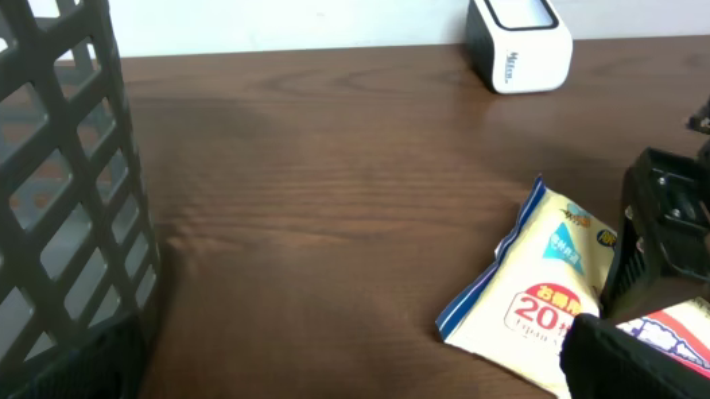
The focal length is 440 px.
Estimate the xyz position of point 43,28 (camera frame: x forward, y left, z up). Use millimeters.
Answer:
(128, 94, 51)

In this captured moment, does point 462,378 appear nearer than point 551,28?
Yes

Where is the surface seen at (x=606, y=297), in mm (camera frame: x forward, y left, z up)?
(225, -129, -50)

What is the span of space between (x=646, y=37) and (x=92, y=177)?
0.699 meters

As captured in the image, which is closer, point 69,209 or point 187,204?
point 69,209

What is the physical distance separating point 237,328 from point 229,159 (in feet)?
0.552

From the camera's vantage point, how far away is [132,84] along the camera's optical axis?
482 millimetres

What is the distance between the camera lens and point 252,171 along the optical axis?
1.195 ft

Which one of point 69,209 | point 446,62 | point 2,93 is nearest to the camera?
point 2,93

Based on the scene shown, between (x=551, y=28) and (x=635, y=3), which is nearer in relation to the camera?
(x=551, y=28)

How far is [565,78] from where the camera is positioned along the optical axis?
49.9cm

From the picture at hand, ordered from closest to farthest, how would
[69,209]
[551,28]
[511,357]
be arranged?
[69,209]
[511,357]
[551,28]

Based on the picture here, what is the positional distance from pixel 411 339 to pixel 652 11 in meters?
0.588

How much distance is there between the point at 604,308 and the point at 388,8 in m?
0.434

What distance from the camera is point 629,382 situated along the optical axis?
0.245 feet

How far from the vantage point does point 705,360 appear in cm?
21.9

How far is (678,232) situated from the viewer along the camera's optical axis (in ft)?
0.590

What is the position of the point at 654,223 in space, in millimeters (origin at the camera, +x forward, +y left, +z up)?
(183, -125, -10)

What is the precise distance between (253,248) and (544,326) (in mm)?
186

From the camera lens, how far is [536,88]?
463 mm

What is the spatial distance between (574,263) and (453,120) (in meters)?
0.220

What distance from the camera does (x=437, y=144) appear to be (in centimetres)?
39.8

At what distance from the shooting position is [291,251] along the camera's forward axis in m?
0.301
